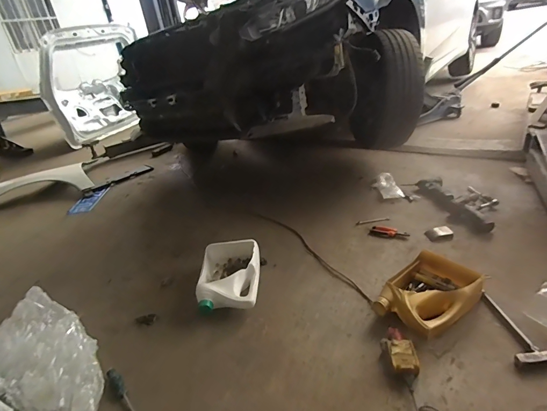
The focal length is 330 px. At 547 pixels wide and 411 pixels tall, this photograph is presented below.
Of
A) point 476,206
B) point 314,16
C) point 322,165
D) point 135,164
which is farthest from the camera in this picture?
point 135,164

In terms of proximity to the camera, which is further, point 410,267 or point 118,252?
point 118,252

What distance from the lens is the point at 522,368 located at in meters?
0.822

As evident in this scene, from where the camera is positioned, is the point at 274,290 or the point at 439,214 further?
the point at 439,214

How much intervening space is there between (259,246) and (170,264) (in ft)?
1.235

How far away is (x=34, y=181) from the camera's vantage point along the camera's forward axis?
2152 millimetres

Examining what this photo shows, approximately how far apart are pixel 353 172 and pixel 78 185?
1756 millimetres

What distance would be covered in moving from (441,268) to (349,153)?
45.57 inches

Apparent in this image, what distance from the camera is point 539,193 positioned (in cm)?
146.4

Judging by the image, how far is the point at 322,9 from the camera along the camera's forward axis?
1.270 meters

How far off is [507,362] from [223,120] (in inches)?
51.67

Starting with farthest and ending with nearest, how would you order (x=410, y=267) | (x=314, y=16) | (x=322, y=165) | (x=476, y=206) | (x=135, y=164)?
1. (x=135, y=164)
2. (x=322, y=165)
3. (x=476, y=206)
4. (x=314, y=16)
5. (x=410, y=267)

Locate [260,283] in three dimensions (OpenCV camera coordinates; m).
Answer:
(-0.045, 0.276, 1.181)

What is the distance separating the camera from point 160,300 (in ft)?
3.842

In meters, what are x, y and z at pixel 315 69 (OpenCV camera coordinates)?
(0.183, -0.590, 1.446)

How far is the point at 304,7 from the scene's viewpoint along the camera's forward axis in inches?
53.04

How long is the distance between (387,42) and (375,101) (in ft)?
0.941

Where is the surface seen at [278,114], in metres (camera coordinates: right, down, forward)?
(0.023, -0.413, 1.507)

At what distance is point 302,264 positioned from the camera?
1249 mm

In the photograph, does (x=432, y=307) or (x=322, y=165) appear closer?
(x=432, y=307)

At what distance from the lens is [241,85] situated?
1.371m

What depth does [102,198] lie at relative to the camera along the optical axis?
205.6 cm

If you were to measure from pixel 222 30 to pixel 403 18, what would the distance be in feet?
3.221
